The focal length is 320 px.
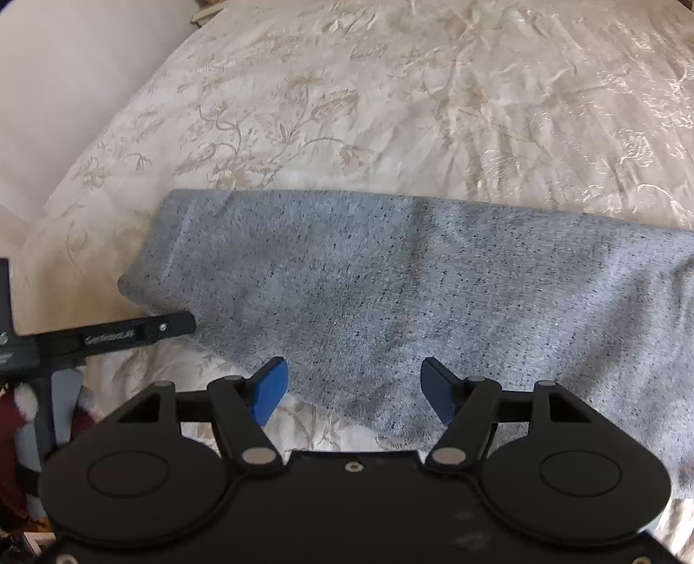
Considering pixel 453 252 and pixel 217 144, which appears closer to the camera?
pixel 453 252

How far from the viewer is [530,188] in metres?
0.217

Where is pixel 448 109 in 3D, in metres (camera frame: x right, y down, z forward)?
(0.090, -0.177, 0.261)

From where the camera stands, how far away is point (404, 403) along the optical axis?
0.193 metres

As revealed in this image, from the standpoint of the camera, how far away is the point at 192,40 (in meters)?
0.494

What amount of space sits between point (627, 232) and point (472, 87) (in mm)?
205

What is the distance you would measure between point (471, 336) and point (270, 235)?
17.4 cm

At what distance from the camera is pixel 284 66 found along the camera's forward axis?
1.158ft

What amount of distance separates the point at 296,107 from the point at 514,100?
23.3 centimetres

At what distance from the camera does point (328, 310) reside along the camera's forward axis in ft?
0.739

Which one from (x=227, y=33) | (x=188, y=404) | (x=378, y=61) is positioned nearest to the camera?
(x=188, y=404)

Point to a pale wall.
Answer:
(65, 87)

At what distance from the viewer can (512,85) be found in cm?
25.3

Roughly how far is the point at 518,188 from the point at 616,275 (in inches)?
4.01

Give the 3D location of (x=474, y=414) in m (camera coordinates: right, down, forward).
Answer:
(0.031, 0.031, 0.075)

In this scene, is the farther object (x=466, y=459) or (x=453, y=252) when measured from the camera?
(x=453, y=252)

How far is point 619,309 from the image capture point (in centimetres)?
16.7

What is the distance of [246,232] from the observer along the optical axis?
0.265 metres

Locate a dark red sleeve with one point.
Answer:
(13, 417)

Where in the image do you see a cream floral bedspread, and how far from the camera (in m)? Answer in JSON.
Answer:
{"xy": [391, 109], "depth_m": 0.276}
